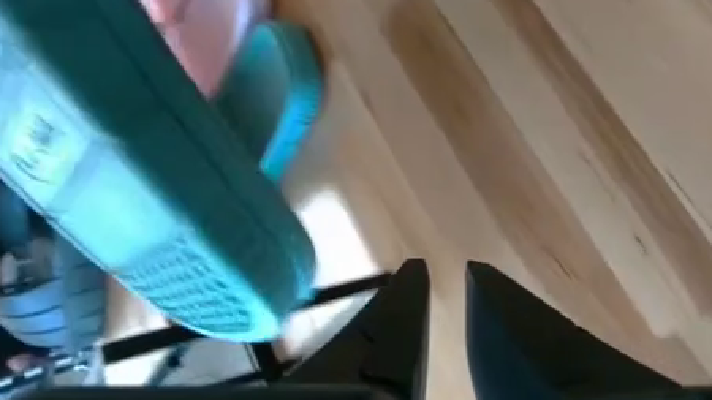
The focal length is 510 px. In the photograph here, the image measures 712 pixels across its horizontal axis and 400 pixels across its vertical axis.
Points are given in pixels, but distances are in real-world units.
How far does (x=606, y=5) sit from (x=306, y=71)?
0.687 ft

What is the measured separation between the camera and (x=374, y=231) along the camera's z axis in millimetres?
362

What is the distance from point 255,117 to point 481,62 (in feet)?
0.680

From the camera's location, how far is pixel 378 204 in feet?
1.162

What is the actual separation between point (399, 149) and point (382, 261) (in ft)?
0.274

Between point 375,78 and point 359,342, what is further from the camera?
point 375,78

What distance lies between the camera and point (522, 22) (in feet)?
0.798

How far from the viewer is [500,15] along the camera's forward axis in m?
0.253

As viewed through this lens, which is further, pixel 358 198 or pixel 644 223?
pixel 358 198

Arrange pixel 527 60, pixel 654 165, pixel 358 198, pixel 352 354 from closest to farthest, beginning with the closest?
pixel 352 354, pixel 654 165, pixel 527 60, pixel 358 198

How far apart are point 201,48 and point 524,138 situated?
330 millimetres

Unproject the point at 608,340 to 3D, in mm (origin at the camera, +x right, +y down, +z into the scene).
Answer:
(121, 67, 233)

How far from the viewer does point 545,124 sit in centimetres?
24.2

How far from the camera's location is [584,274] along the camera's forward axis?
23.8 centimetres

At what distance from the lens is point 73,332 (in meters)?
0.366

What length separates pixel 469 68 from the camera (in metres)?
0.274

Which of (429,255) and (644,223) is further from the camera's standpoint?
(429,255)

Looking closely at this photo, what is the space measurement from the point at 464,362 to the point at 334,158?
17.2cm

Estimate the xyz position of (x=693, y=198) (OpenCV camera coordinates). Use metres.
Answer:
(0.137, -0.001, 0.194)

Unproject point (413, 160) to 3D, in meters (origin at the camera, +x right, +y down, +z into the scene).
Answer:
(0.037, -0.025, 0.320)

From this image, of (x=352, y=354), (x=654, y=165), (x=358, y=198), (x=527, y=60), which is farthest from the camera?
(x=358, y=198)

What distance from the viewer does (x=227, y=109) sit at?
451 millimetres

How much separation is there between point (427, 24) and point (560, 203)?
0.421 ft
